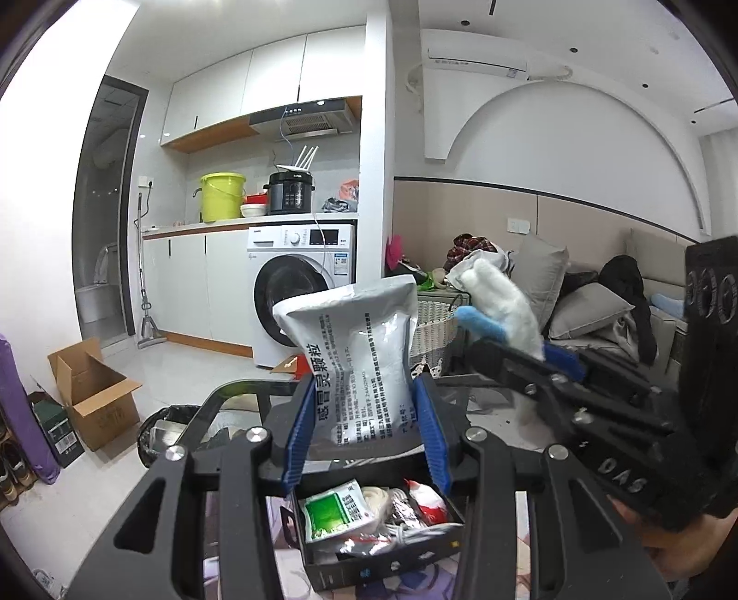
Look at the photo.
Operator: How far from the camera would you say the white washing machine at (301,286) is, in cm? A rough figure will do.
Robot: ~146 cm
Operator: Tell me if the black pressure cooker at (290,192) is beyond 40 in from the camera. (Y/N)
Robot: Y
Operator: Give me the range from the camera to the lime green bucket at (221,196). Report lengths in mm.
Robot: ~1553 mm
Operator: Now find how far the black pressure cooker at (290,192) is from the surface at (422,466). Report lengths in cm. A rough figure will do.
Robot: ~153 cm
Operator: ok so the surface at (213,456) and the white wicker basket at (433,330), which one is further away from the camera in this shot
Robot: the white wicker basket at (433,330)
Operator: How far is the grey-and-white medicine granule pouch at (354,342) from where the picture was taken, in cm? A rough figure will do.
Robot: ~13 cm
